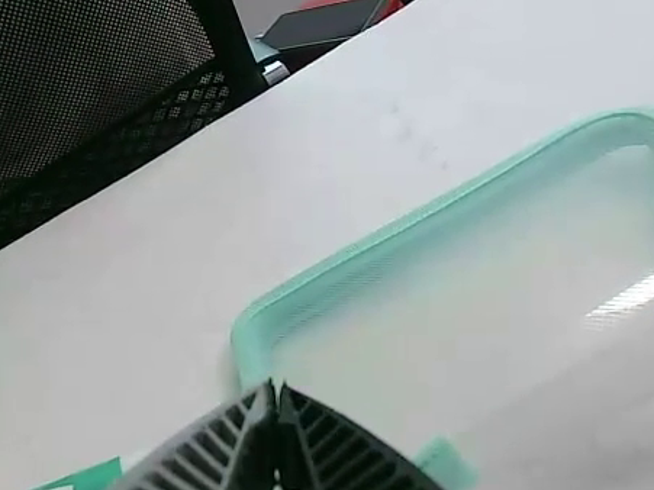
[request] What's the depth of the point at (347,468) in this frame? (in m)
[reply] It's roughly 0.103 m from the lens.
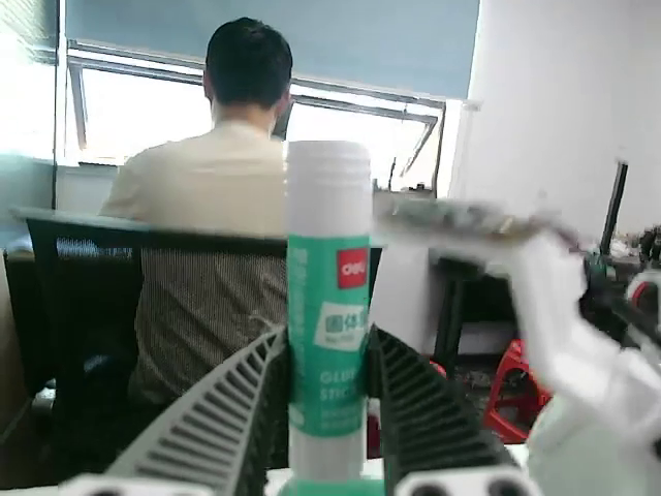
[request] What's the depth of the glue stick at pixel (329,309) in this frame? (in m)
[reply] It's roughly 0.118 m from the lens.
